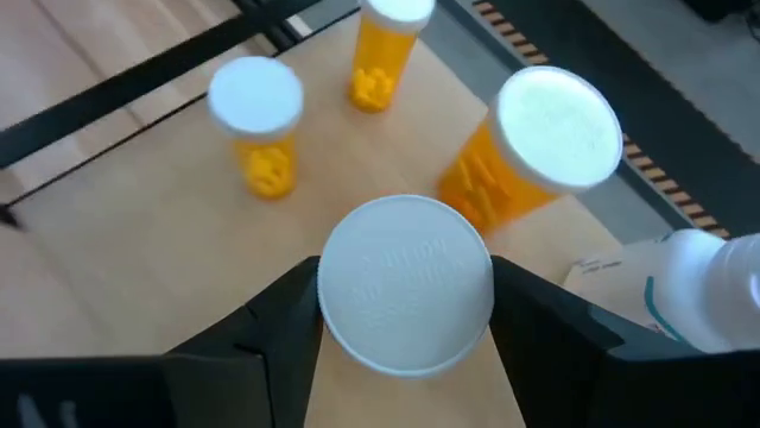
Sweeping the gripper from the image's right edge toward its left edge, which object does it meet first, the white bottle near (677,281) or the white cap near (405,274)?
The white bottle.
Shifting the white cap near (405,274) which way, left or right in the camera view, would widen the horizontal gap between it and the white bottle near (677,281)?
Left.
